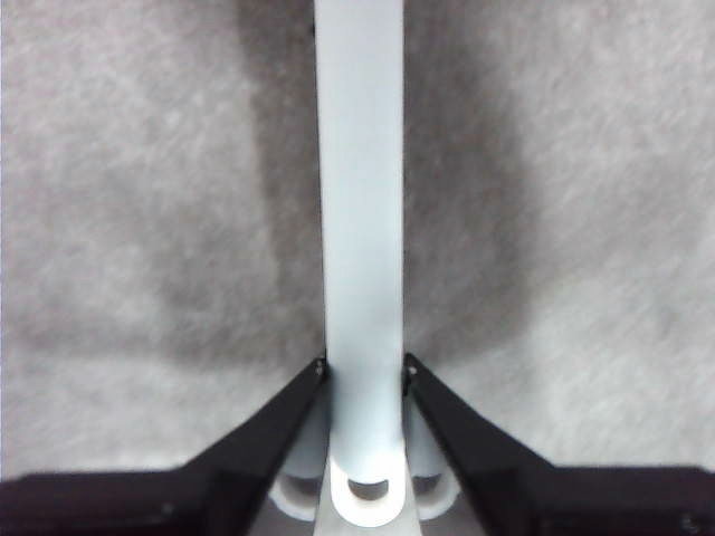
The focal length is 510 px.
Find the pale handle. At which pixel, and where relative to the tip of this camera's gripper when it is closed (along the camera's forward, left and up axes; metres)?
(358,222), offset (-0.025, 0.002, 0.037)

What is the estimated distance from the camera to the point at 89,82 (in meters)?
0.128

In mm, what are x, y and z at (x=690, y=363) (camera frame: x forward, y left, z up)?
(137, -87, -25)

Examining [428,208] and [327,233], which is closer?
[327,233]

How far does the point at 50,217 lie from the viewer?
130 mm

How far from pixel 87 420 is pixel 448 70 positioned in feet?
0.431

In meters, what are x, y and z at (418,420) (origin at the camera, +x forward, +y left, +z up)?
(0.106, -0.011, -0.032)

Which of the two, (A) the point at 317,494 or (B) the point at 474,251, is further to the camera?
(B) the point at 474,251

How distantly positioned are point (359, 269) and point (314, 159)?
3.7 cm

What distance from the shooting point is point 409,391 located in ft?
0.366

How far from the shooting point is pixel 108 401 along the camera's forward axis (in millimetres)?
135

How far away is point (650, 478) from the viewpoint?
56mm

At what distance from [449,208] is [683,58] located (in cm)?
7.1

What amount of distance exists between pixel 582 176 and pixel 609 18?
40 millimetres

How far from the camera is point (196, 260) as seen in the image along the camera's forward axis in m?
0.132

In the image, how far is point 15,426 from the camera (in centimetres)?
13.5

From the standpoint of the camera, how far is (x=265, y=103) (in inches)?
5.03
